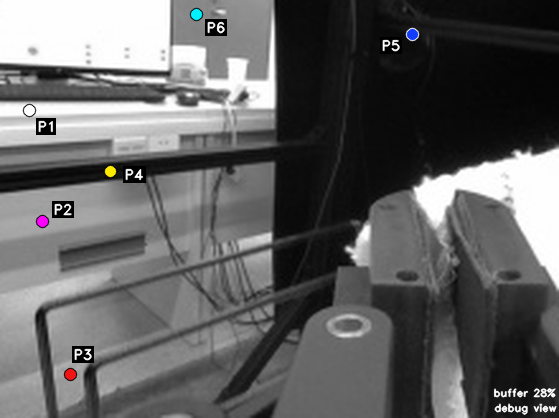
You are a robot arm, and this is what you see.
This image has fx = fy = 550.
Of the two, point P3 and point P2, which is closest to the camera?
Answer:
Point P2.
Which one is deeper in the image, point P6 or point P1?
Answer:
Point P6.
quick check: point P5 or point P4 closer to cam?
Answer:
Point P4.
